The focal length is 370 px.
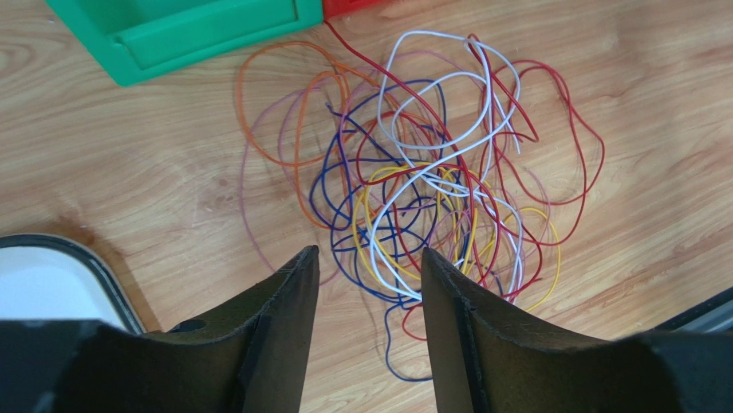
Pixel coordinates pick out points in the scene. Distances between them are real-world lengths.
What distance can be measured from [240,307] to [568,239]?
32.8cm

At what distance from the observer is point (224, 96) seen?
0.240 metres

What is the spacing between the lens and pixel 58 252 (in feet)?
0.705

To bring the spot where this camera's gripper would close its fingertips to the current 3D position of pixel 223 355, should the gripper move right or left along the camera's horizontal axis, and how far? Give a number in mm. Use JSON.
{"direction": "left", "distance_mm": 20}

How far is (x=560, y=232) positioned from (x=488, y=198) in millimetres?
85

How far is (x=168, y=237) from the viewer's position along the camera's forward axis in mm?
245

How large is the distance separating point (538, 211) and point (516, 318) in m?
0.268

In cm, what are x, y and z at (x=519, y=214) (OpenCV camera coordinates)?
(12.7, 0.4, 31.7)

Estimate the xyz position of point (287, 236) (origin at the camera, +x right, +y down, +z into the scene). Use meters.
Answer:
(-0.060, 0.019, 0.267)

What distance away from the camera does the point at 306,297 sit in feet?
0.379

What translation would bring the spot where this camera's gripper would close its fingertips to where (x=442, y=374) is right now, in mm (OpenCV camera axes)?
(20, 25, -50)

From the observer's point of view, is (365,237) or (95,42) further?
(365,237)

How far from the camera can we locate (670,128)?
0.348 metres

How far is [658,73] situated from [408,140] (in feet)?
0.817

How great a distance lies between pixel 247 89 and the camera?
24.3 centimetres

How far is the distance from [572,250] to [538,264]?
3.9cm

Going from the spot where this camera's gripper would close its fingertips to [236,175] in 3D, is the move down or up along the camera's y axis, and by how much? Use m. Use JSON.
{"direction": "up", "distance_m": 0.042}

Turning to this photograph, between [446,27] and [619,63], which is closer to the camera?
[446,27]

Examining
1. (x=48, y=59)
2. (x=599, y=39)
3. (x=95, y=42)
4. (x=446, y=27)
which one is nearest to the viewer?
(x=95, y=42)

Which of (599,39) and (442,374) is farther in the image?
(599,39)

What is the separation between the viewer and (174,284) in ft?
0.824

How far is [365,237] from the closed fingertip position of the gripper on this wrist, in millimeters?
132

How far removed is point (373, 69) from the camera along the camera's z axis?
262 millimetres

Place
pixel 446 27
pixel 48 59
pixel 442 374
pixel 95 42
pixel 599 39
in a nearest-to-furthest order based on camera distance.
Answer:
pixel 442 374 < pixel 95 42 < pixel 48 59 < pixel 446 27 < pixel 599 39

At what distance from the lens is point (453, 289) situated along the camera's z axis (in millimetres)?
98

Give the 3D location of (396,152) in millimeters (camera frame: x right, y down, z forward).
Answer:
(18, -42, 278)

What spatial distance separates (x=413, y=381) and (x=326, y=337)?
0.090m
